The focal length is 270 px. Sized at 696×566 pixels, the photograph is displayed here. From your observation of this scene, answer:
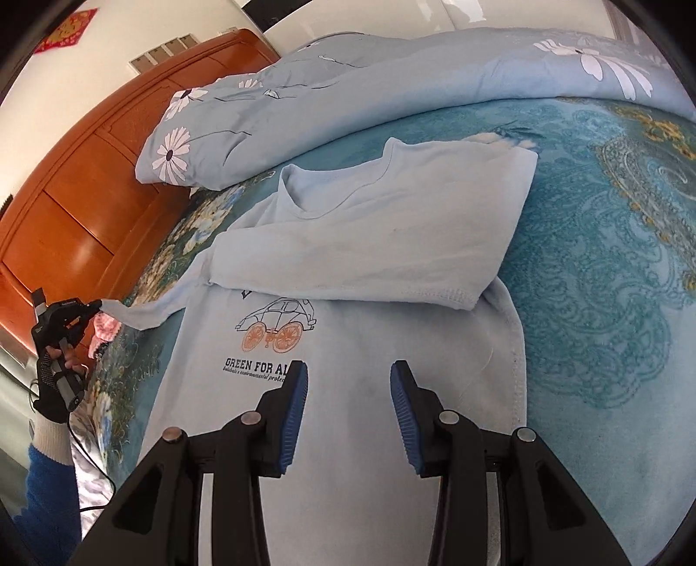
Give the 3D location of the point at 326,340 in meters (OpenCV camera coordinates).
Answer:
(-0.013, 0.025, 0.172)

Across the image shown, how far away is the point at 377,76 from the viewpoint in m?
0.374

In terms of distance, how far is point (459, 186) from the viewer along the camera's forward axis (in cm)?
17.3

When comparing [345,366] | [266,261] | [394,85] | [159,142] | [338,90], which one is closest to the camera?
[345,366]

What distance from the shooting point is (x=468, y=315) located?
0.428ft

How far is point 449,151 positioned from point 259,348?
241mm

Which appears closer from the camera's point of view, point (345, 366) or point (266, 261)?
point (345, 366)

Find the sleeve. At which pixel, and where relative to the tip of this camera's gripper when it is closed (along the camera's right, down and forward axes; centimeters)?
(144, 311), offset (-36.2, -1.7, 25.1)

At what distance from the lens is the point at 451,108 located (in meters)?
0.280

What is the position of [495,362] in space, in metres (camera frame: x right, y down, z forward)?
(0.069, 0.029, 0.109)

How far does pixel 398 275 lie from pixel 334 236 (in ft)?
0.289

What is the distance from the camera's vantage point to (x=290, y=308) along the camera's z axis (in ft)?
0.686

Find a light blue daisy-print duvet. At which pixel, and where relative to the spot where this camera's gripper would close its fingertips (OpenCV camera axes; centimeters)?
(370, 87), offset (3.9, -39.2, 21.5)

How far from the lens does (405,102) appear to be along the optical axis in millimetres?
302

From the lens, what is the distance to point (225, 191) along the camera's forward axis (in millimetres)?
585

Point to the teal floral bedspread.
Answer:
(609, 283)

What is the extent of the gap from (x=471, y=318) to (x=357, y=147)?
315 millimetres

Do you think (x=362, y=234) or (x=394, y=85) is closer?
(x=362, y=234)

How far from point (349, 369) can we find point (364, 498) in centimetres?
7.3

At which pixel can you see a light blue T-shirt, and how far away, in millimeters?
(348, 348), 159 millimeters

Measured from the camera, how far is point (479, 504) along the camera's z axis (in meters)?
0.043
